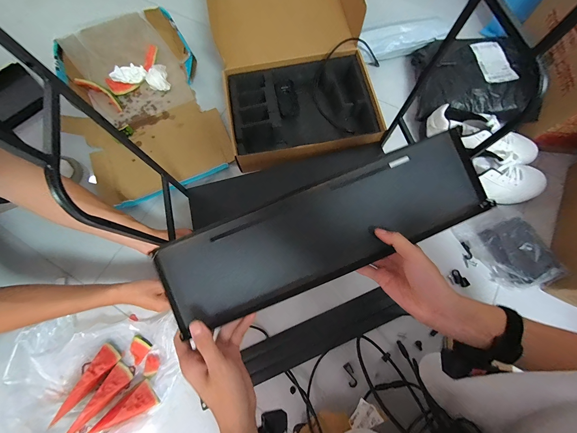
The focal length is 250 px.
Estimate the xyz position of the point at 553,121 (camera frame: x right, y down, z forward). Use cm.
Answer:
(62.5, -22.3, 58.5)

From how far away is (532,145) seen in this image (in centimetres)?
60.5

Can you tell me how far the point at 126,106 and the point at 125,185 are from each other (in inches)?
9.84

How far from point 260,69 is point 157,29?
335 millimetres

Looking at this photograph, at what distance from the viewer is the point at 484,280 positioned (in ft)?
1.818

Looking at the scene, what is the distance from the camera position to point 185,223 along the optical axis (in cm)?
59.5

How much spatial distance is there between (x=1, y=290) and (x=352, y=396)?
0.659 metres

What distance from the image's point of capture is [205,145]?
670 millimetres

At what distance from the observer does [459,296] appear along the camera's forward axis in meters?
0.303

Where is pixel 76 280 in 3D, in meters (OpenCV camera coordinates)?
(-0.493, 0.149, 0.577)

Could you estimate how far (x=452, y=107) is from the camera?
59.8 cm

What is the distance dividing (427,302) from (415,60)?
2.306 ft

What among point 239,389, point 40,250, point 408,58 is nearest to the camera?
point 239,389

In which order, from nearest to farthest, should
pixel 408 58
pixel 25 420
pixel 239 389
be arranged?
pixel 239 389, pixel 25 420, pixel 408 58

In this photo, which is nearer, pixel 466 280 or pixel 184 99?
pixel 466 280

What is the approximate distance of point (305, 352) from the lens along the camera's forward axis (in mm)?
519

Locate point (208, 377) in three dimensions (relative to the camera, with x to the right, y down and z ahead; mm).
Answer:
(-95, 190, 293)

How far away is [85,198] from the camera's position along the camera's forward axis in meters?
0.443

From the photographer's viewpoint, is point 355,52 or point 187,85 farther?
point 187,85

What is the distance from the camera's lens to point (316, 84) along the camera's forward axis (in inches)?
26.05

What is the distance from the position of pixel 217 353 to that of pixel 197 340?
3.0cm

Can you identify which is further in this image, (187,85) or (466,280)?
(187,85)

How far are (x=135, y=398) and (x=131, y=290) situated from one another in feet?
0.658
